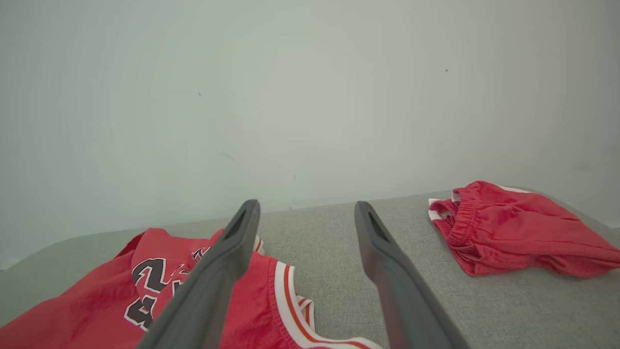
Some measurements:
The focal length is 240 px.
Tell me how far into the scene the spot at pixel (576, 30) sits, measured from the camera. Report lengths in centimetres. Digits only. 44.3
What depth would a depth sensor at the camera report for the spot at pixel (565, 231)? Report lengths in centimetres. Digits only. 22.6
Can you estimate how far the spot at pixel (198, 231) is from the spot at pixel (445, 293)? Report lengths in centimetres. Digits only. 38.2
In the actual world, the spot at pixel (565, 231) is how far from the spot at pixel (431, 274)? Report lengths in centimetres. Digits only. 13.3
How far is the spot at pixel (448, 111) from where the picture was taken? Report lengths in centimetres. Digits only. 52.3
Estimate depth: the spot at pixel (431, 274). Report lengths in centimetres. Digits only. 24.8
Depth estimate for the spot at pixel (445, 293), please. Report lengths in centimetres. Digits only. 22.5
